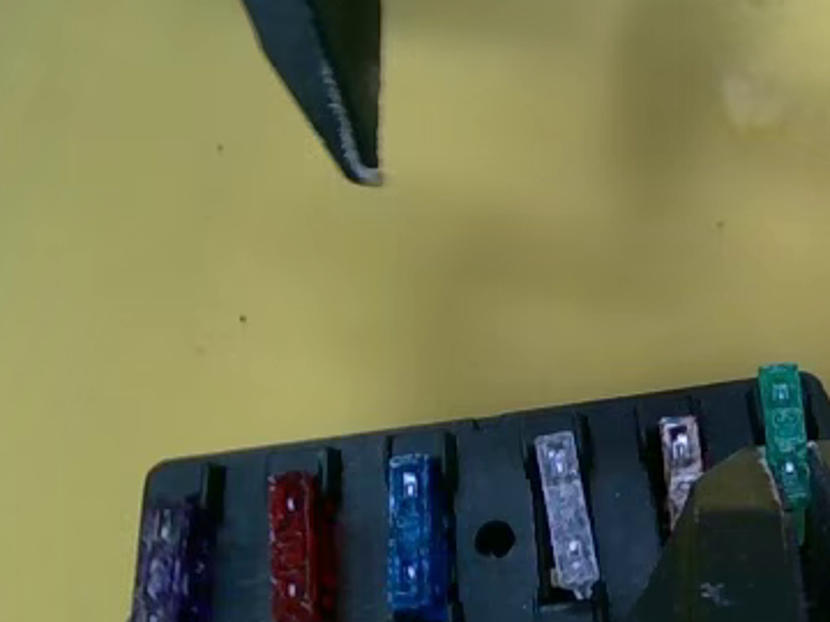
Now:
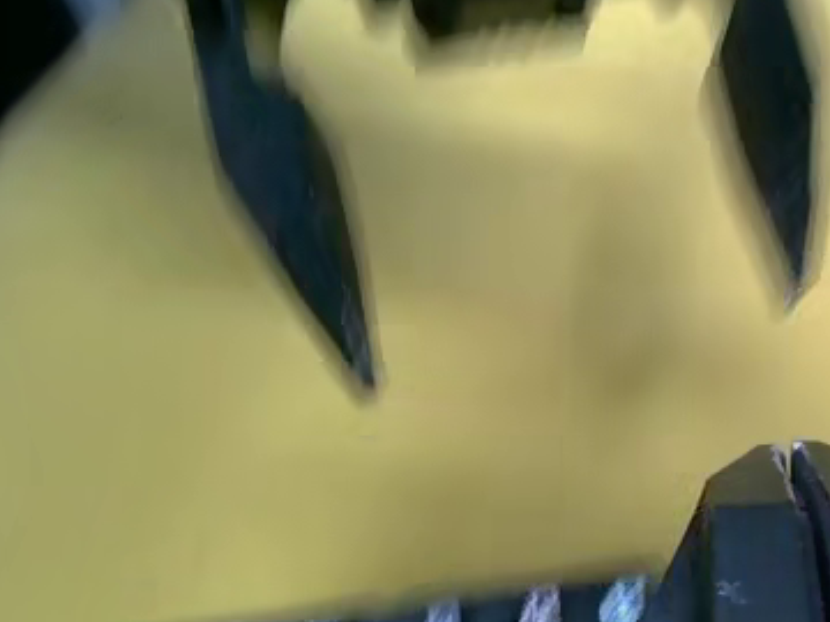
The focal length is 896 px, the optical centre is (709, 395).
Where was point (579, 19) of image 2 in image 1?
out of view
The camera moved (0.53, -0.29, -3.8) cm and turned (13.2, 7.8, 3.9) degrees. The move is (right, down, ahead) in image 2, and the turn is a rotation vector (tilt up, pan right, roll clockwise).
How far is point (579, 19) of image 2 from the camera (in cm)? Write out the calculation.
Match in image 1: out of view, so can't triangulate
Depth ≈ 18.6 cm
